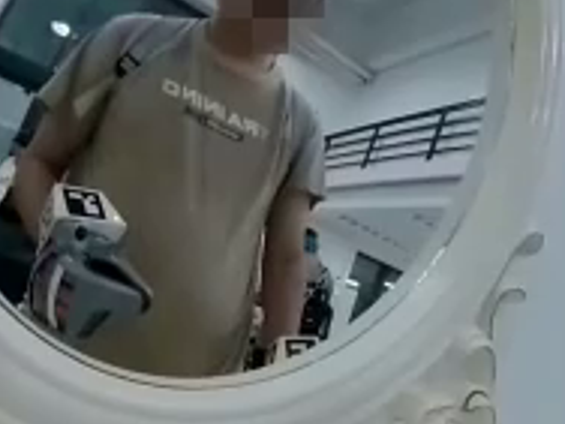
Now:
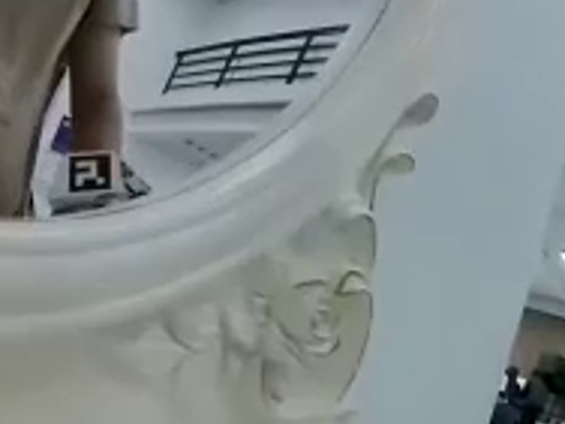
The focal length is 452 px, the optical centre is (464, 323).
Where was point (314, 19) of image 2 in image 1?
[447, 96]
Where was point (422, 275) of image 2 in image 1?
[543, 379]
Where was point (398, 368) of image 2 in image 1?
out of view
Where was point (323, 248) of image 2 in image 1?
[449, 379]
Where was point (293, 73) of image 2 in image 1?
[431, 150]
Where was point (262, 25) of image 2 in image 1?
[400, 106]
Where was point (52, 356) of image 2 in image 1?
out of view
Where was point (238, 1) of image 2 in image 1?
[376, 84]
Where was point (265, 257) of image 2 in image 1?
[403, 393]
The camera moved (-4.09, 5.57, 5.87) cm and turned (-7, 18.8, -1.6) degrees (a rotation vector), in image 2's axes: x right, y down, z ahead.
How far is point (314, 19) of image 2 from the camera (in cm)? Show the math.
In image 1: (447, 96)
Lens distortion: too large to triangulate
Depth by eye ≈ 444.6 cm
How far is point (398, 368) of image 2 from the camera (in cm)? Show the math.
In image 1: out of view, so can't triangulate
Depth by eye ≈ 51.4 cm
